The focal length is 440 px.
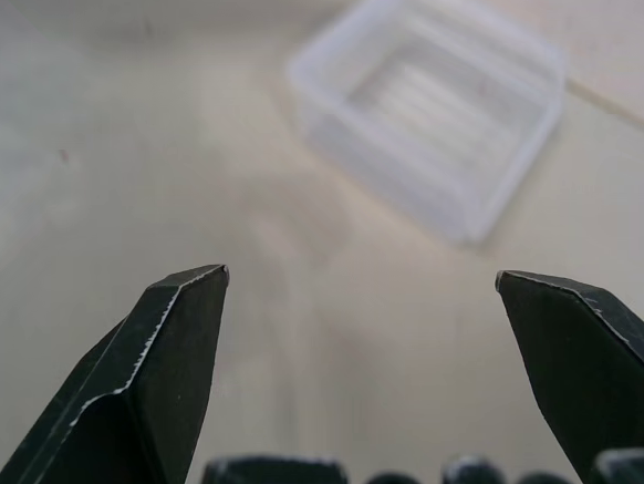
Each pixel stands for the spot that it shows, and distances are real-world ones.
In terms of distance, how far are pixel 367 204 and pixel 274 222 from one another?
45mm

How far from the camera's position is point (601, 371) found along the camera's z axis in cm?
6.8

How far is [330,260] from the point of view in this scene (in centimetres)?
19.1

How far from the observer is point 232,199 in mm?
196

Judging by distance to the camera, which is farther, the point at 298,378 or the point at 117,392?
the point at 298,378

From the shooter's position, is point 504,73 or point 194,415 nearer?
point 194,415

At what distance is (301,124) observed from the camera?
8.67 inches

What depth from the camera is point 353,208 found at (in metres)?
0.205

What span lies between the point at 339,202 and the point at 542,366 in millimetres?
133

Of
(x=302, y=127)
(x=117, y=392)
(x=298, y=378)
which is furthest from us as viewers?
(x=302, y=127)

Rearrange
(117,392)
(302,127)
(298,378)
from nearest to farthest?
1. (117,392)
2. (298,378)
3. (302,127)

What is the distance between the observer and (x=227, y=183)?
19.9 cm

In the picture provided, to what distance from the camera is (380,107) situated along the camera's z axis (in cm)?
22.8

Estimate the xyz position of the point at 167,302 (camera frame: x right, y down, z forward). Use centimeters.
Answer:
(-2.5, 1.0, 7.2)

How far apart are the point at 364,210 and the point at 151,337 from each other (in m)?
0.150

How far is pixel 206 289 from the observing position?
8.8cm

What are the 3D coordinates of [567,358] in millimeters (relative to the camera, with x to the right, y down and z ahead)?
(43, 21, 76)

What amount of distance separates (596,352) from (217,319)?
2.87 inches

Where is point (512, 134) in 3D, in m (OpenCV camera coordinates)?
(0.106, -0.060, 0.240)

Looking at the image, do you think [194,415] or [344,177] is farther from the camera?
[344,177]

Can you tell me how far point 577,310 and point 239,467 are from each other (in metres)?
0.059

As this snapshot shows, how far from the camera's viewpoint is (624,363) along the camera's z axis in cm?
6.4

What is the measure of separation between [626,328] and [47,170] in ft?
0.684
